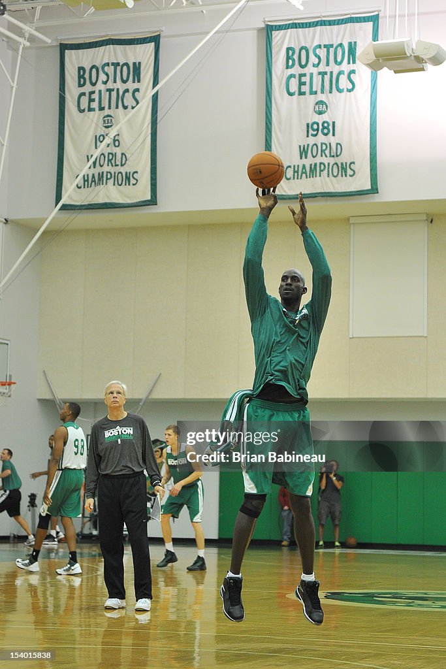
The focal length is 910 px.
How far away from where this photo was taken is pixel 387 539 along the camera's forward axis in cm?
2125

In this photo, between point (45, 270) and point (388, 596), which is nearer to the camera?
point (388, 596)

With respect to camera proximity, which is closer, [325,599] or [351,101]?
[325,599]

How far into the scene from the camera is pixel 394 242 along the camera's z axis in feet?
68.6

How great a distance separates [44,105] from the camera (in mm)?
22531

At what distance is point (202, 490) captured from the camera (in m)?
13.9

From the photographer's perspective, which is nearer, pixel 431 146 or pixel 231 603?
pixel 231 603

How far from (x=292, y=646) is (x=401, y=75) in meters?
15.7

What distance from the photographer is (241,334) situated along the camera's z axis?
2197cm

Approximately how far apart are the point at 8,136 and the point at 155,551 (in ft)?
33.6

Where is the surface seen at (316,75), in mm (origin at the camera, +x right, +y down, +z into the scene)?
(2083, -5776, 20250)

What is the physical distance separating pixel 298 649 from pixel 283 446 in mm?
1617

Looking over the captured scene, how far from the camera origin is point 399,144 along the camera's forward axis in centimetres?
1977

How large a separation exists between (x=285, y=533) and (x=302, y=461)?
51.0ft

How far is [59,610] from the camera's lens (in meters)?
8.60

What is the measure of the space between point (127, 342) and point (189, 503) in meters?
9.59

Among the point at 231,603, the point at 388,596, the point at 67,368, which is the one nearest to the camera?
the point at 231,603

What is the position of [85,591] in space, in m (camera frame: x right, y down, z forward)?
(-1.58, 2.94, 10.38)

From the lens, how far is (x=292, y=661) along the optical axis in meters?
6.00

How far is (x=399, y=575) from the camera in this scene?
1355cm

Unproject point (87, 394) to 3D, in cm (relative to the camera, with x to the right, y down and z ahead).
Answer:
(-344, 152, 2308)

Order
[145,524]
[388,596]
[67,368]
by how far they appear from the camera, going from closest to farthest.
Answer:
1. [145,524]
2. [388,596]
3. [67,368]

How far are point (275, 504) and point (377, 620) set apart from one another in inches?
543
